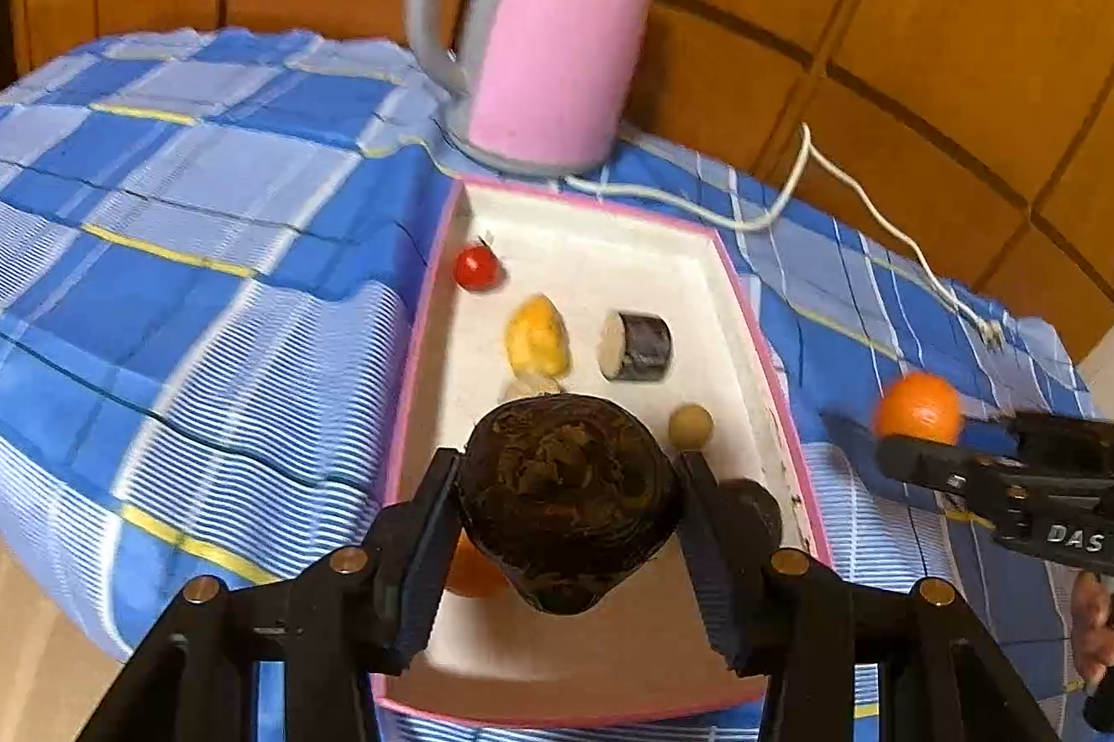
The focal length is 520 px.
Query: Turn the image upside down: which of the dark brown round fruit located at x=568, y=496 or the red cherry tomato located at x=477, y=267 would now appear higher?
Result: The dark brown round fruit.
Query: If a sensor reports each object's distance from the lens in meters, which reading would be lower, the yellow fruit located at x=538, y=338 or the dark brown round fruit located at x=568, y=496?
Result: The dark brown round fruit.
